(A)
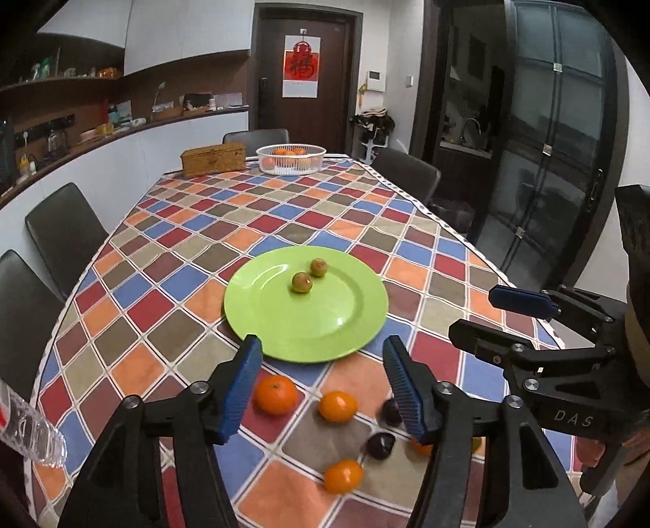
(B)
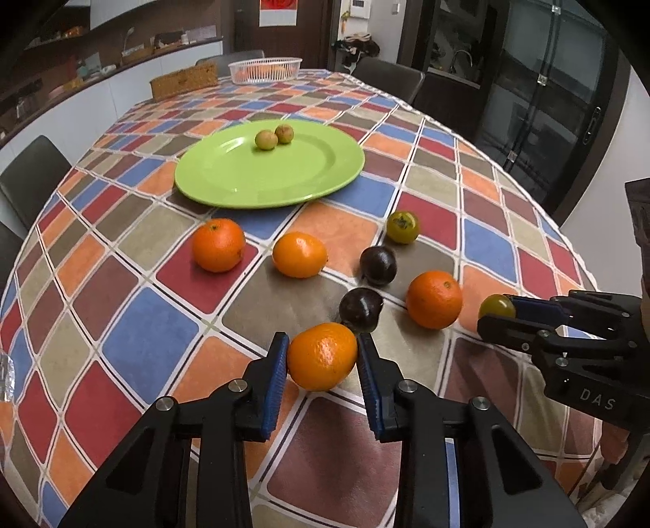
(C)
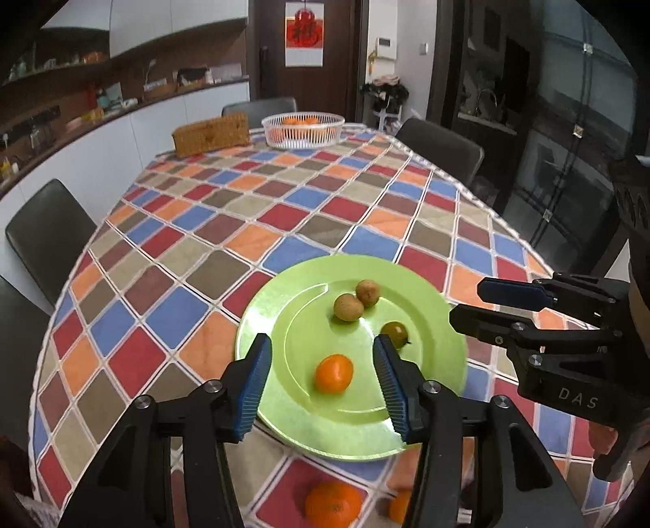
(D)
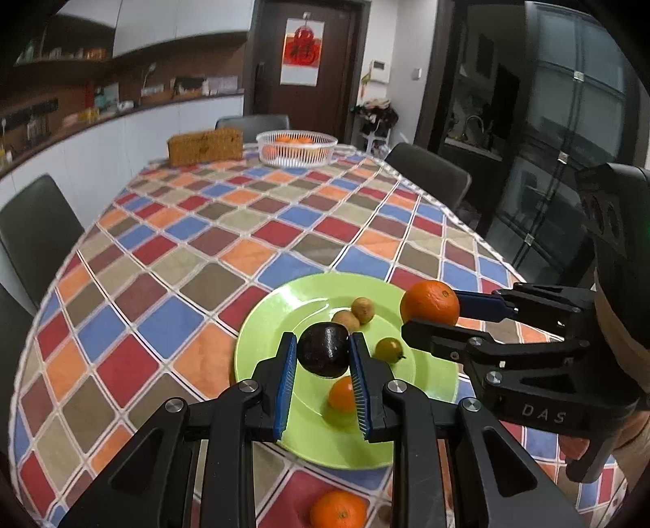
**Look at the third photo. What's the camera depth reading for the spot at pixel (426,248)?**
about 34.4 cm

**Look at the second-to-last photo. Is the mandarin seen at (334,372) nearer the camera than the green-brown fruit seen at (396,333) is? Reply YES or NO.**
YES

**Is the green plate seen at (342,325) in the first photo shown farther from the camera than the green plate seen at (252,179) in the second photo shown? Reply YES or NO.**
YES

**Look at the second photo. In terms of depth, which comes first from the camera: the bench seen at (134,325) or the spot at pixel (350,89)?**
the bench seen at (134,325)

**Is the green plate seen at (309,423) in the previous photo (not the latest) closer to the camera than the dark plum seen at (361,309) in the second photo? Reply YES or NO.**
NO

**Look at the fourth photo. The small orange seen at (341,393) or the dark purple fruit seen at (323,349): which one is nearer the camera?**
the dark purple fruit

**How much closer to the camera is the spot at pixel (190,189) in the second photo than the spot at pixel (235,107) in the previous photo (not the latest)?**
69.7 cm

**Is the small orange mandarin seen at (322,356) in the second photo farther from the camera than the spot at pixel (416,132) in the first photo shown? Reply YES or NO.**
NO

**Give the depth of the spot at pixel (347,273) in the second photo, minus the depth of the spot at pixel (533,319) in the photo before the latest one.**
-6.8 cm

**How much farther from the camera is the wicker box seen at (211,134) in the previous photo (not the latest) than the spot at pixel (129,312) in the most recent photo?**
40.0 cm

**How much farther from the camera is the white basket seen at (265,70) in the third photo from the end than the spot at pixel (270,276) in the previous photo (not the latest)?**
29.0 cm

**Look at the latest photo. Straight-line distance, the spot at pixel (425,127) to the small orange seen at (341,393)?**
about 194.0 cm

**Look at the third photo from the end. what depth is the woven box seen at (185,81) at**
about 57.7 cm

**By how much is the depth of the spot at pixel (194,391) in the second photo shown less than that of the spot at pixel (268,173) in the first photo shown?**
69.2 cm

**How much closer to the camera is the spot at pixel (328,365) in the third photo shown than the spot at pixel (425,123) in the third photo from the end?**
25.8 cm

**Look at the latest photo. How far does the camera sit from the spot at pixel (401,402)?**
about 6.9 cm

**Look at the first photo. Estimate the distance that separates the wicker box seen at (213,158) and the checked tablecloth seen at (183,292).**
about 67.9 cm

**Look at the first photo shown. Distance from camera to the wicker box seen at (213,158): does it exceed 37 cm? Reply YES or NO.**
YES

